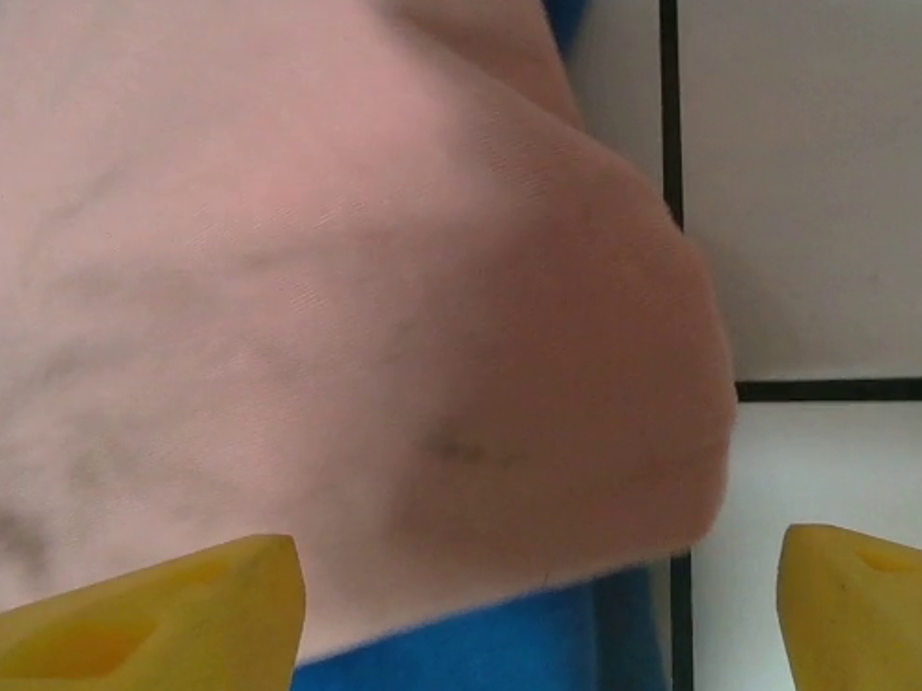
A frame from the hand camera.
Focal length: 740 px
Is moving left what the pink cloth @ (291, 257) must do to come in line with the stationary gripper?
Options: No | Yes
No
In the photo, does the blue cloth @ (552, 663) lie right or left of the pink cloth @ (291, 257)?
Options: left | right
right
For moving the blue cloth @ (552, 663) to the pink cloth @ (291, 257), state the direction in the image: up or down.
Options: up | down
up
